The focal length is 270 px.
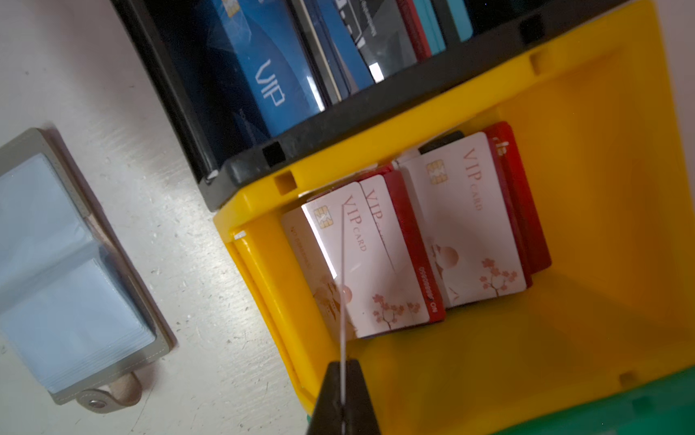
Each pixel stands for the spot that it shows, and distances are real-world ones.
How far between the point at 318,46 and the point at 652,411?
0.655 ft

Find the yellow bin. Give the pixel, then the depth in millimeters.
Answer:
[603,69], 92 millimeters

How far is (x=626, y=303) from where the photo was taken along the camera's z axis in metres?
0.120

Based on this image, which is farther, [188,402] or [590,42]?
[188,402]

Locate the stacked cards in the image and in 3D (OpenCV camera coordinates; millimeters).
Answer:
(466,220), at (65, 2, 150)

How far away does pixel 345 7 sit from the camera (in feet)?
0.450

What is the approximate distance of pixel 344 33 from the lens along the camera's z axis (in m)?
0.139

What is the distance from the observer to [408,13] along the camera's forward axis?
13.5 centimetres

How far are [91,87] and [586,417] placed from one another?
297mm

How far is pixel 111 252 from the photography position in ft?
0.594

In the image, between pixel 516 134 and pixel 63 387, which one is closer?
pixel 516 134

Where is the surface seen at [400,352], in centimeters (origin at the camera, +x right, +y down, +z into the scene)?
(3.0, 7.2, 15.6)

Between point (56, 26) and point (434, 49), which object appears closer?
point (434, 49)

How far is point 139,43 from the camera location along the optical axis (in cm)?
13.3

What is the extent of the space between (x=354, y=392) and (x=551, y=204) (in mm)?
137

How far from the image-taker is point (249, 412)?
198mm

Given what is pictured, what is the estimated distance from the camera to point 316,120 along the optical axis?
3.56 inches

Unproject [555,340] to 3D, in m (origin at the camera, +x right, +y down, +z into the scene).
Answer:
(0.093, 0.052, 0.122)

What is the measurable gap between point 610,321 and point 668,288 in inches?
1.03
